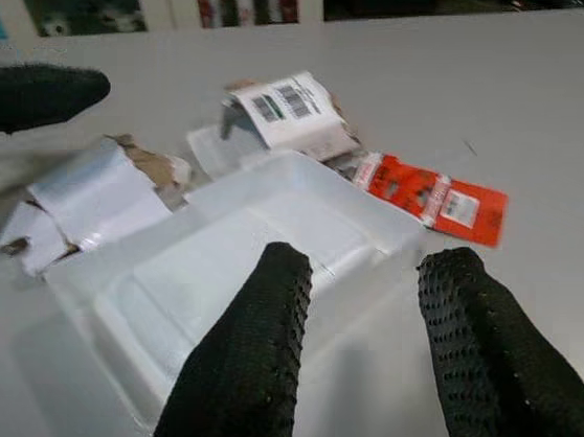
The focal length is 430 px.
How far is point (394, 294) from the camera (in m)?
0.217
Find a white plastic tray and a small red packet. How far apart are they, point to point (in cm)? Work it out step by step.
White plastic tray: pixel (142, 296), depth: about 17.3 cm
Small red packet: pixel (462, 209), depth: about 26.6 cm
Difference across the image: about 16.4 cm
Depth difference = 26.6 - 17.3 = 9.3 cm
Straight-line distance = sqrt(difference across the image^2 + depth difference^2) = sqrt(16.4^2 + 9.3^2) = 18.9 cm
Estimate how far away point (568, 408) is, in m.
0.057
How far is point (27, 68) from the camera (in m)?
0.204
